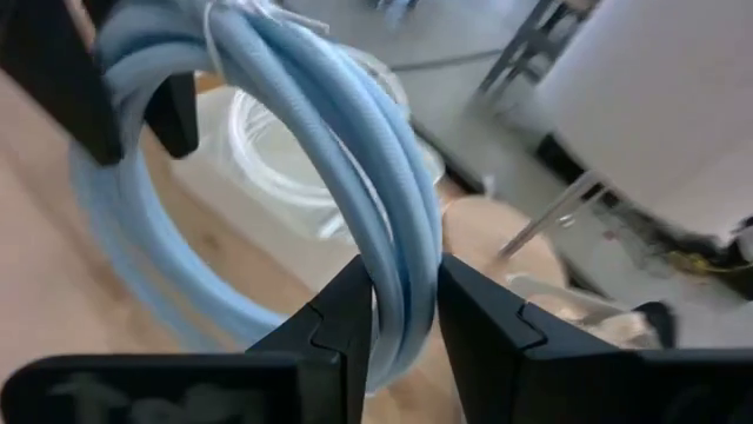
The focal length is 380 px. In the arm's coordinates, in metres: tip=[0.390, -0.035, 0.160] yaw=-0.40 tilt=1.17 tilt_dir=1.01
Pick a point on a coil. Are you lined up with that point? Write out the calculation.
Coil: at (399, 266)
Spot straight below the gripper: (412, 276)
Gap right in the image ≈ -0.010 m
Gap up in the image ≈ -0.007 m, after correcting for the viewing angle (in raw pixels, the point is above the landing spot)
Image right, in the arm's axes = (cos(yaw), sin(yaw)) = (cos(-0.40), sin(-0.40)) = (0.921, -0.389)
Image up, in the arm's axes = (-sin(yaw), cos(yaw)) = (0.389, 0.921)
Move = gap right × image right + gap up × image up = -0.010 × (0.921, -0.389) + (-0.007) × (0.389, 0.921) = (-0.012, -0.003) m
New position = tip + move = (0.390, -0.035) + (-0.012, -0.003) = (0.378, -0.038) m
Length of the move = √((-0.012)² + (-0.003)²) = 0.012 m
Lined up (within 0.02 m)? 0.012 < 0.02, so yes
